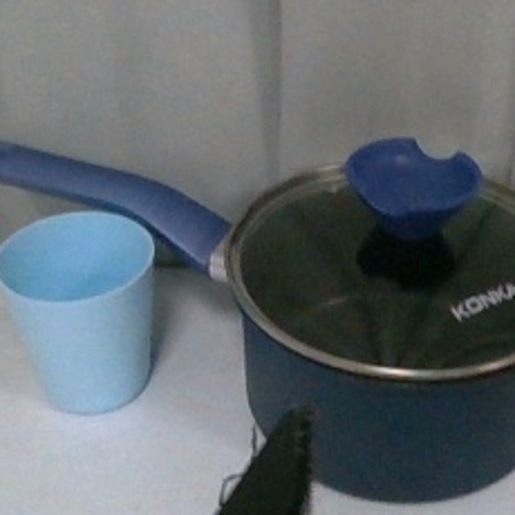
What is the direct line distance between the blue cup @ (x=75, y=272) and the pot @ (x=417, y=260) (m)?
0.184

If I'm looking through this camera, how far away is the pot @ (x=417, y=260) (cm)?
41.6

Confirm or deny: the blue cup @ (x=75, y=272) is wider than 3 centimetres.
Yes.

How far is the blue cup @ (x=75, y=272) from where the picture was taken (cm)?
47.3

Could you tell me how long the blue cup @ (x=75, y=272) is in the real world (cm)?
10.3

